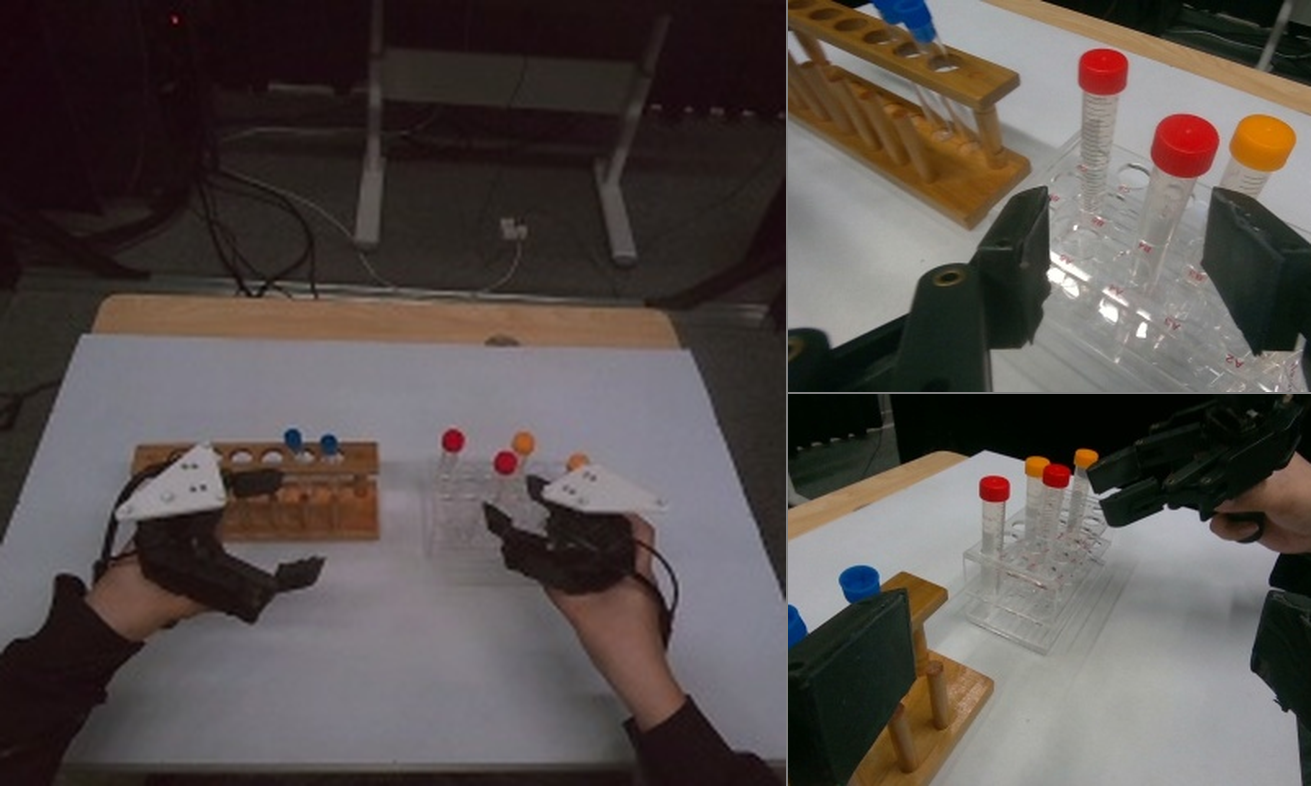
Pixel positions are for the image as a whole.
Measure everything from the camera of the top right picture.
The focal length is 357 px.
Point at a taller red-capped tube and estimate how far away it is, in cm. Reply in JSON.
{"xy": [1099, 123], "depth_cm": 16.3}
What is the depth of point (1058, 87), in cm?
35.9
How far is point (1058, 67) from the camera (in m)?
0.384
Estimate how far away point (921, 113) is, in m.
0.296
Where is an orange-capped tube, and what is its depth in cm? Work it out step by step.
Position in the image: (1256, 160)
Opposite edges: (1230, 145), (1284, 164)
Span in the image = sqrt((1284 - 1230)^2 + (164 - 145)^2) = 57 px
Actual span ≈ 2.0 cm
Distance = focal length * actual span / span in the image = 357 * 2.0 / 57 = 12.5 cm
